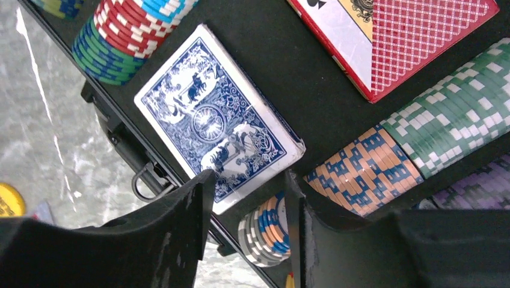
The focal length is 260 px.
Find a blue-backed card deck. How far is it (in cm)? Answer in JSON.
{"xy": [220, 128], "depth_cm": 14.7}
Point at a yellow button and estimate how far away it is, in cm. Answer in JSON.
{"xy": [13, 207], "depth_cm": 28.2}
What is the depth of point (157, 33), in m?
0.15
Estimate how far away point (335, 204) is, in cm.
9.3
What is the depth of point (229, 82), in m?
0.14
